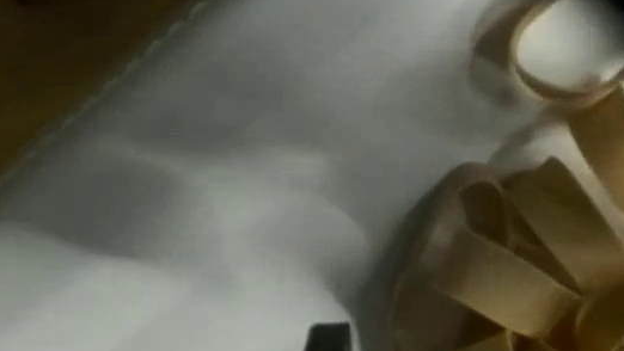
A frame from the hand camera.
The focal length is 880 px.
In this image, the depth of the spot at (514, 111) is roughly 18 centimeters.
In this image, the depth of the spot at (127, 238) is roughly 20 centimeters.
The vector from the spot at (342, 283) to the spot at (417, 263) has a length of 2 centimeters.
